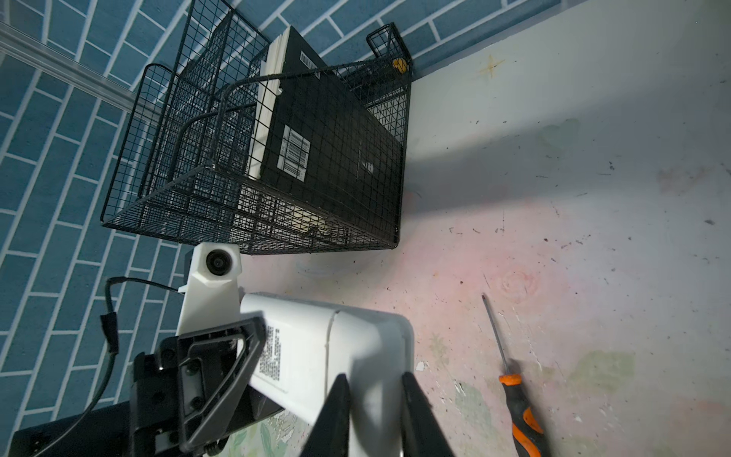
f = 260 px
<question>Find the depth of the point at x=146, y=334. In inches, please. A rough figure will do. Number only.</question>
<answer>23</answer>
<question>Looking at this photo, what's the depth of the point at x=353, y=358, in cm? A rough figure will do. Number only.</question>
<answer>9</answer>
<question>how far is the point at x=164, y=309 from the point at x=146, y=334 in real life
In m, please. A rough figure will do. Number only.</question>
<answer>0.06</answer>
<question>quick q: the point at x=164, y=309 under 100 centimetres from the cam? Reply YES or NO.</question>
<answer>YES</answer>
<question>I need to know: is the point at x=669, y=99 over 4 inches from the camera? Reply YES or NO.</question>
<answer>YES</answer>
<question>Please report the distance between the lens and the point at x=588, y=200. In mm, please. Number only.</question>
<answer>252</answer>
